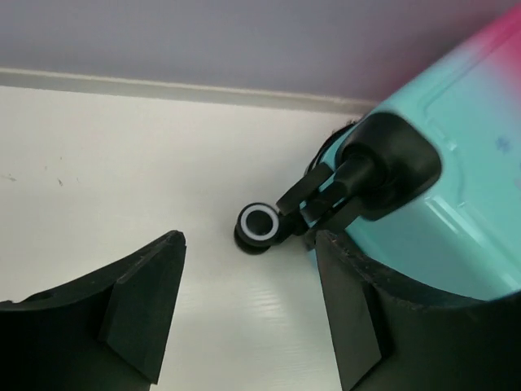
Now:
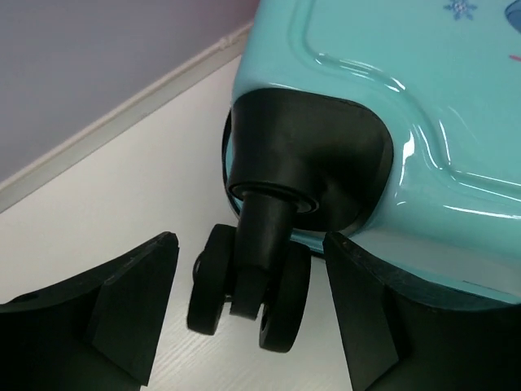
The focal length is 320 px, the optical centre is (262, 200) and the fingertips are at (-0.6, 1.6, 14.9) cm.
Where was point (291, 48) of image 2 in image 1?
[417, 107]
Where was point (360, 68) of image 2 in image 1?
[443, 132]
